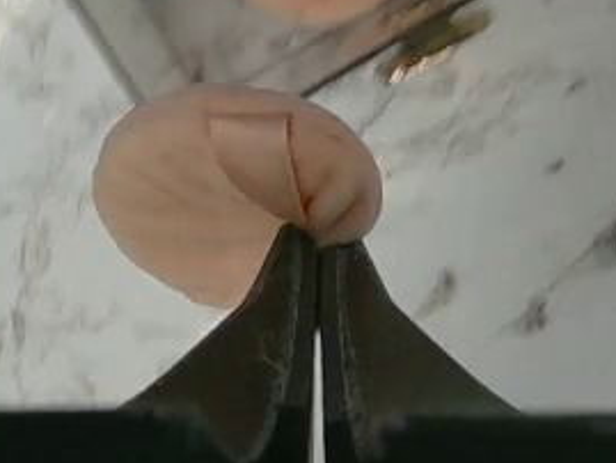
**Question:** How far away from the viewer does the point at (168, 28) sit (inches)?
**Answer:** ~11.7 inches.

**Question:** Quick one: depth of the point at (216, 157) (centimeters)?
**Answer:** ~14.2 centimeters.

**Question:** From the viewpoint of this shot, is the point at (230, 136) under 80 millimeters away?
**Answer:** No.

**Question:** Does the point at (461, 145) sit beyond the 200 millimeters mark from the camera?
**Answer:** Yes.

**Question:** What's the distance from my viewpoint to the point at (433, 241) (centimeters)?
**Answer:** ~32.2 centimeters.

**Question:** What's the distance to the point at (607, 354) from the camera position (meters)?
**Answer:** ~0.336 meters.

